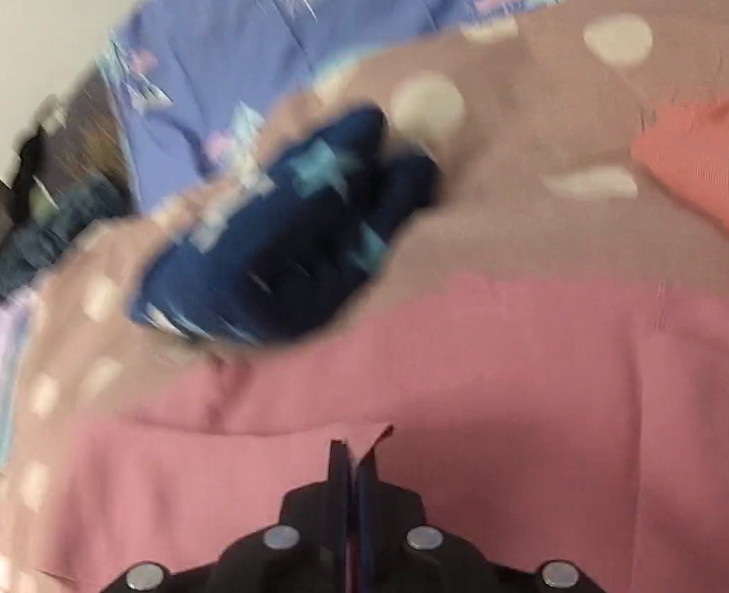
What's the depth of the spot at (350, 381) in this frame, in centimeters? 21.6 cm, roughly.
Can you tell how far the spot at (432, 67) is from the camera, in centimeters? Roughly 38.6 cm from the viewpoint.
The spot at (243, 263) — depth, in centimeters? Depth: 26.6 cm.
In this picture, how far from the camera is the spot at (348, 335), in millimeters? Approximately 242 mm.
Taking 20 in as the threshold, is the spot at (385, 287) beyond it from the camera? No
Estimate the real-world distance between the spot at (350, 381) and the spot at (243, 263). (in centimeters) ~10.6 cm
